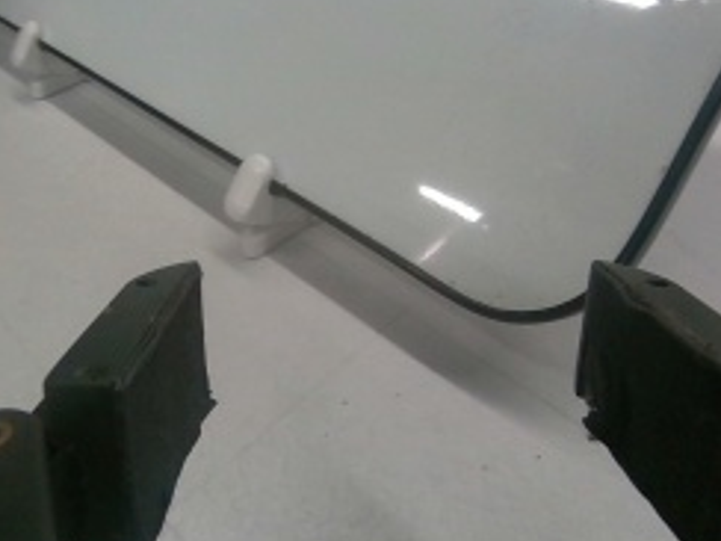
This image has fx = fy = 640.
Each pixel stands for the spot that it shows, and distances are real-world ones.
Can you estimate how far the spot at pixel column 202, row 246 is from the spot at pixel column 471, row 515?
13 centimetres

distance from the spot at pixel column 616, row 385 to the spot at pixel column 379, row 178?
11 centimetres

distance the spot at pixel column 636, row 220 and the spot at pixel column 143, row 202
18 centimetres

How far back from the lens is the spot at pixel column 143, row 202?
25 centimetres

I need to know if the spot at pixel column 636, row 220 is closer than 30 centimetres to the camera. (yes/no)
Yes

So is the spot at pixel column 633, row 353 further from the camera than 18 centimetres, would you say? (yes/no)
No

